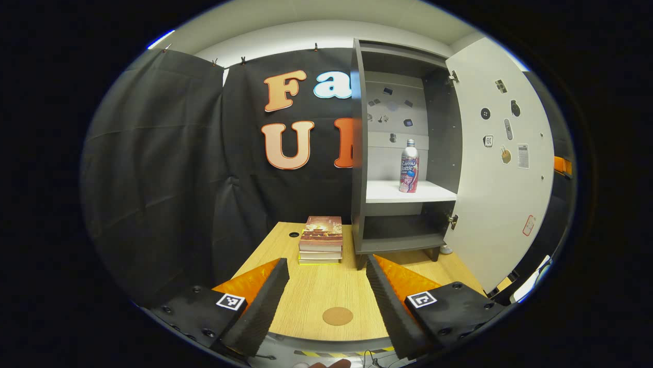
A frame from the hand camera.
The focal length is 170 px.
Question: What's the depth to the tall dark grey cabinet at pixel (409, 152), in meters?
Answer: 0.507 meters

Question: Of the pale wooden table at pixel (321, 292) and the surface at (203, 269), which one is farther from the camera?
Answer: the surface at (203, 269)

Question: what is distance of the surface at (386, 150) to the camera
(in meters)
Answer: 0.725 meters

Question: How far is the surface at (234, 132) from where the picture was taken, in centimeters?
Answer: 90.5 centimeters

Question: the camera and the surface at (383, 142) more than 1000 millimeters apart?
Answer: no

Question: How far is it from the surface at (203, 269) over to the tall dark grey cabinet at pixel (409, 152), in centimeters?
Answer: 122.7 centimeters

